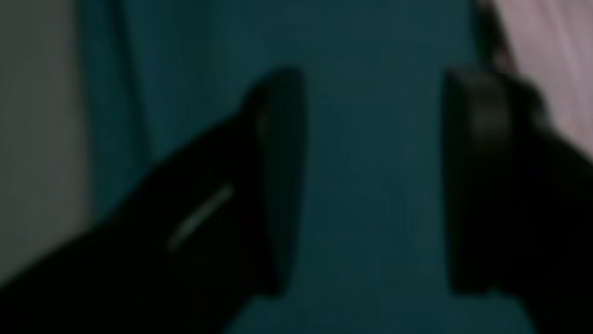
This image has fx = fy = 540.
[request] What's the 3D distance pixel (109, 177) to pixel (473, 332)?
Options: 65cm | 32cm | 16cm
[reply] 16cm
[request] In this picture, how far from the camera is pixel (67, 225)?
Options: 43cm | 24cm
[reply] 24cm
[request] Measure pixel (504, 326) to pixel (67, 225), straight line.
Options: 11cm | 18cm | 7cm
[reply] 18cm
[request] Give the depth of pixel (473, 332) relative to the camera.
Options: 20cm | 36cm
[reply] 20cm
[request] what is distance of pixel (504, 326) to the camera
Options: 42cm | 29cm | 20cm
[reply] 20cm
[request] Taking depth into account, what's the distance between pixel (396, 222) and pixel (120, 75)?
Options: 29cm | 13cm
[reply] 13cm
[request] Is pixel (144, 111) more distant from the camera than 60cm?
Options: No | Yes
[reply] No
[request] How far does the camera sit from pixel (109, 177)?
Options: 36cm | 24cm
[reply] 24cm
